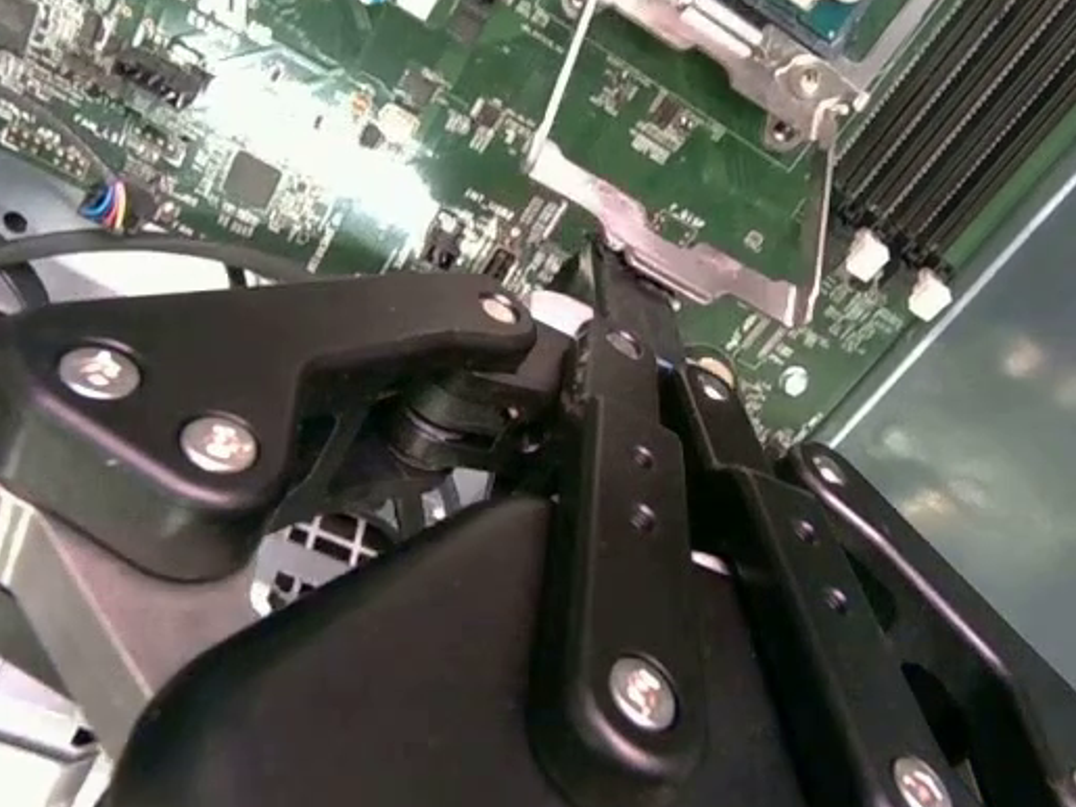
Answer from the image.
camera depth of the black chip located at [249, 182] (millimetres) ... 193
